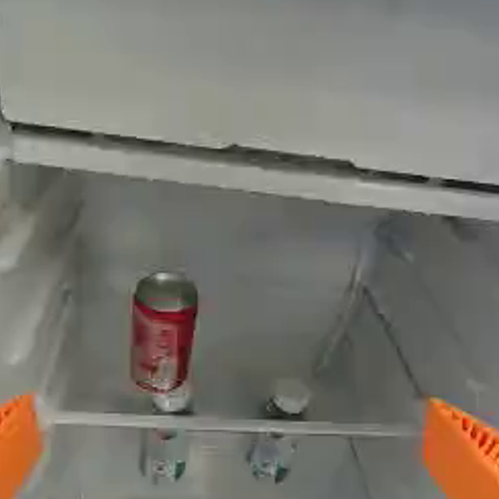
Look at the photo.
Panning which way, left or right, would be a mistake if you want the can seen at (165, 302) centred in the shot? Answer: right
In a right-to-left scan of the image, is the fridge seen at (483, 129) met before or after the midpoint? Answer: before
